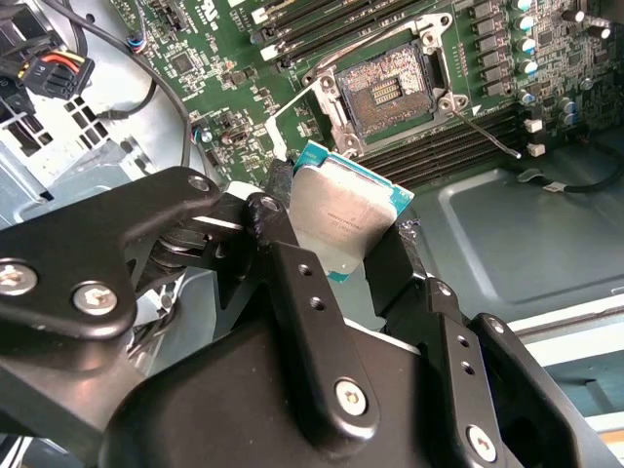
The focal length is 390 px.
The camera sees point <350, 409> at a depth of 6.2 centimetres.
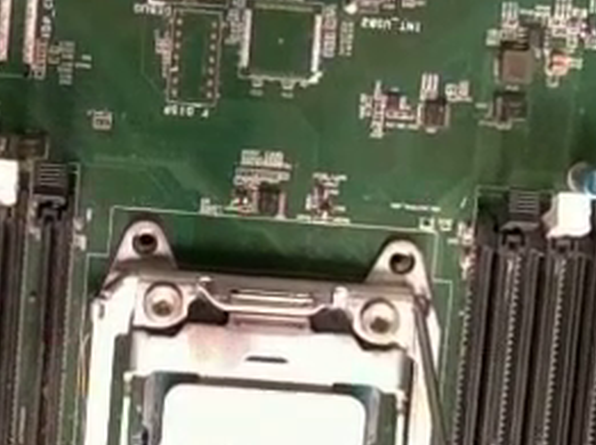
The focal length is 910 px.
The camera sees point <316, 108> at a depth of 19.7 centimetres.
